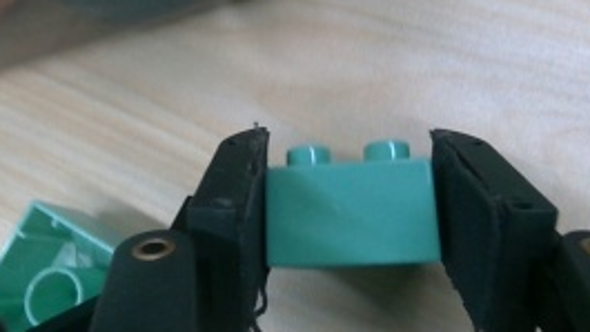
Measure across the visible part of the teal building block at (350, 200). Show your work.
True size: about 1.8 cm
Edges: (348, 163), (354, 263)
Size in the image = sqrt((354 - 348)^2 + (263 - 163)^2) = 100 px
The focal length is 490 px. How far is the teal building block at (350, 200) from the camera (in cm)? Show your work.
Distance from the camera = focal length * true size / size in the image = 490 * 1.8 / 100 = 8.8 cm
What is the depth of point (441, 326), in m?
0.112
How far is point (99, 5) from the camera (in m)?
0.130
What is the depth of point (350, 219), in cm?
8.6
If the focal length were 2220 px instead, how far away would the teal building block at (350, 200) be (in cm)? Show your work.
Distance from the camera = focal length * true size / size in the image = 2220 * 1.8 / 100 = 40.0 cm
